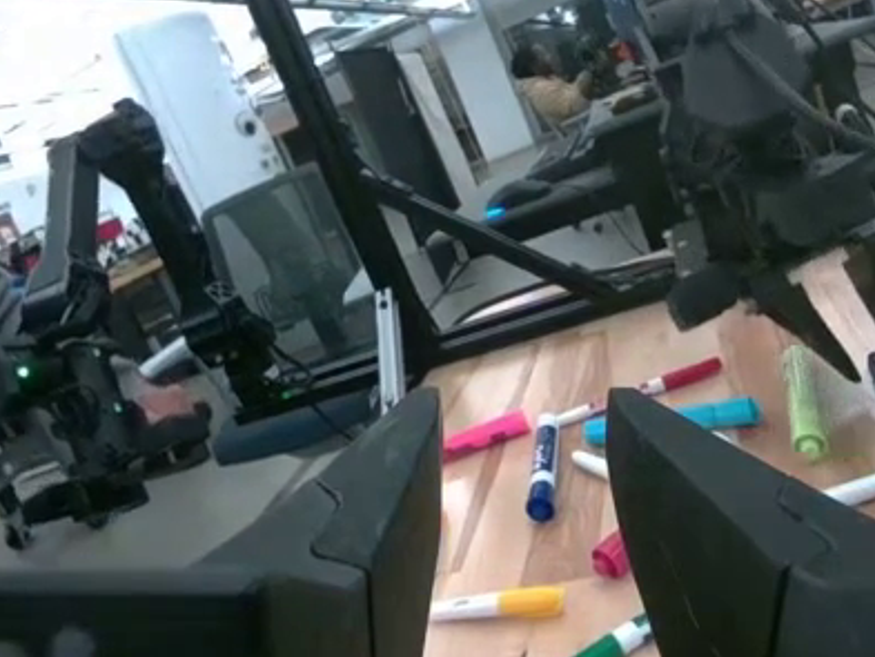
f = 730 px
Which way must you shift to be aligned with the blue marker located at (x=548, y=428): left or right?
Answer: Right
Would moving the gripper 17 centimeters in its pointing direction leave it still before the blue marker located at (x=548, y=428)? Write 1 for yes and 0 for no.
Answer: 1
